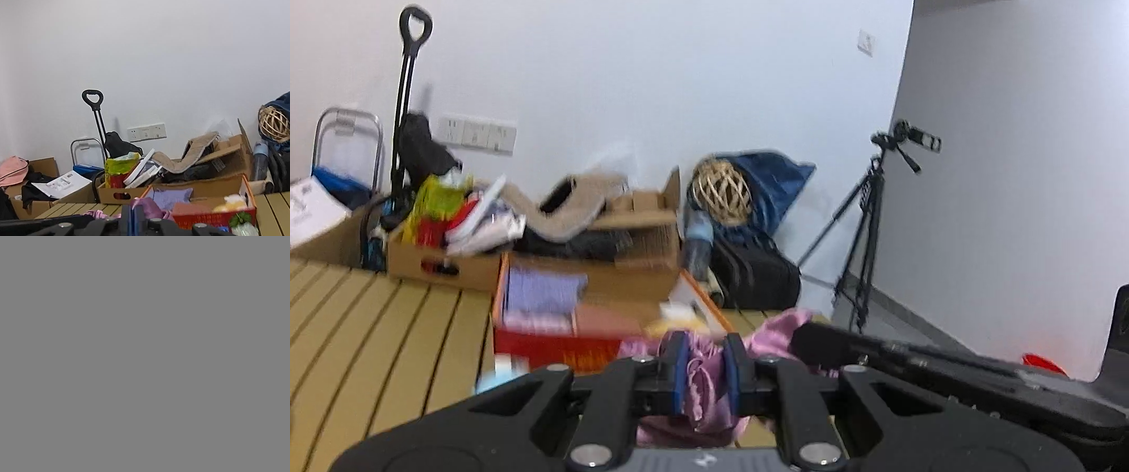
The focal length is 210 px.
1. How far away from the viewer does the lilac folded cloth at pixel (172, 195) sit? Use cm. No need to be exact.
approx. 65 centimeters
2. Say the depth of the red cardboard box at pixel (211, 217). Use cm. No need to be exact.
approx. 43 centimeters
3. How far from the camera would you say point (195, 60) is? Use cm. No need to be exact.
approx. 121 centimeters
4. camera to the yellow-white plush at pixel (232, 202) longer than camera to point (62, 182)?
nope
